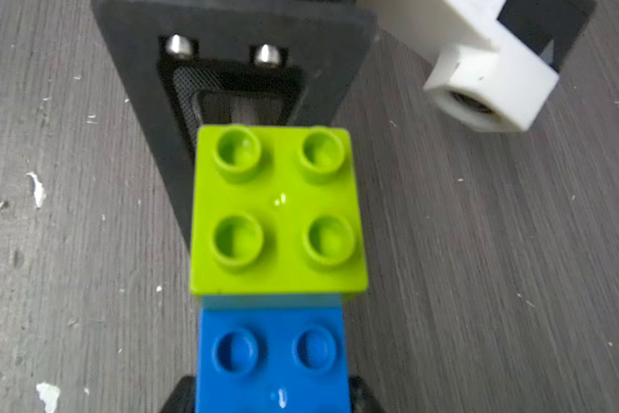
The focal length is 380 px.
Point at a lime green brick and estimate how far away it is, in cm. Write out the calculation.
Pixel: (276, 219)
Opposite edges: (278, 127), (278, 295)
Span in the image = 295 − 127 = 168 px
Real span ≈ 3.2 cm
Depth = focal length × real span ÷ span in the image = 380 × 3.2 ÷ 168 = 7.2 cm
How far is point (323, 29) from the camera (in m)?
0.09
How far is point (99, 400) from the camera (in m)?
0.14
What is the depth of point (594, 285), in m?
0.18
